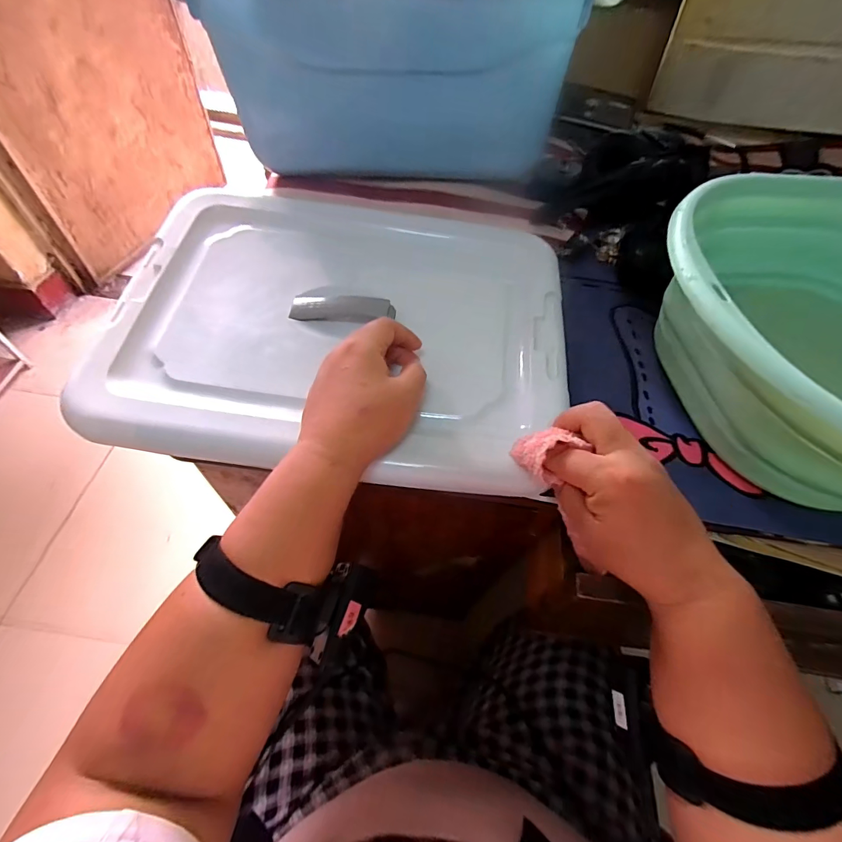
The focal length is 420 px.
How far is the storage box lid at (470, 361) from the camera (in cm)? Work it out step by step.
Edge pixels: (158, 344), (568, 405)
Physical size ~ 41.3 cm
Size in the image = sqrt((568 - 158)**2 + (405 - 344)**2) = 415 px
Distance = focal length * physical size / size in the image = 420 * 41.3 / 415 = 41.8 cm
